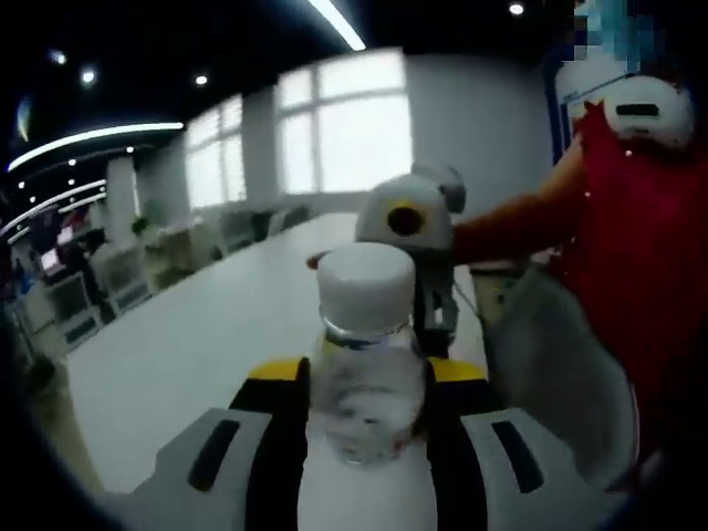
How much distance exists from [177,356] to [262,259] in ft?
2.329

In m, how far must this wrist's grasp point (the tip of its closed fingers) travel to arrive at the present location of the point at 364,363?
0.047

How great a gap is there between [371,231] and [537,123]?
112.00 inches

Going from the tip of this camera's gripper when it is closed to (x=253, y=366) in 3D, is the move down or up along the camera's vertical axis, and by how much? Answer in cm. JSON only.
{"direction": "down", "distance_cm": 17.0}

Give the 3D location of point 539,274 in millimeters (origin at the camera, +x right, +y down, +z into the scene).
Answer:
(347, 28, 368)

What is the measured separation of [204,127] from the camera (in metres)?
2.884

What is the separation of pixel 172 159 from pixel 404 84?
4.527 m

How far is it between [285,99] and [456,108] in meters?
2.106

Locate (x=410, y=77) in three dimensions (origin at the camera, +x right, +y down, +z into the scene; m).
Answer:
(0.522, -1.992, 1.957)

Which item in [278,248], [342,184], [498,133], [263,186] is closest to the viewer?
[278,248]

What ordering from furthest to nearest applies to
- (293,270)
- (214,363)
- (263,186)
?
(263,186), (293,270), (214,363)

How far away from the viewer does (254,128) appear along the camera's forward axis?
266.9cm

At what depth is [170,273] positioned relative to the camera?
288.7 cm

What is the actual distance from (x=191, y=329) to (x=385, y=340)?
0.696 m

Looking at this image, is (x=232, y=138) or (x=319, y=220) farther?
(x=232, y=138)

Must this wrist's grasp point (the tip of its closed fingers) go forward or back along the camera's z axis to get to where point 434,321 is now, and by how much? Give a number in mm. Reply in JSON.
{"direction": "forward", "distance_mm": 29}

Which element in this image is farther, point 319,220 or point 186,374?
point 319,220

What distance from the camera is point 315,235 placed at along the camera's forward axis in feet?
4.847

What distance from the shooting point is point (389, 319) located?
3.08 inches

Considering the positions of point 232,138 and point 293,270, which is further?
point 232,138

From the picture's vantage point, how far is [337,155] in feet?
8.305

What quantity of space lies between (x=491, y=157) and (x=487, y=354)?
2.322 m

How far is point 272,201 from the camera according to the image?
2.953 metres

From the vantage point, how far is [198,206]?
11.184ft

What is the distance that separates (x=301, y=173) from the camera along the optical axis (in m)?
2.721

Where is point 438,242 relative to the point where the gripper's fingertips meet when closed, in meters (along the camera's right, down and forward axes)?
(0.056, -0.063, 0.037)

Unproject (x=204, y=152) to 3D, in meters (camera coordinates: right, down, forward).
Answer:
(-2.716, -1.857, 3.027)
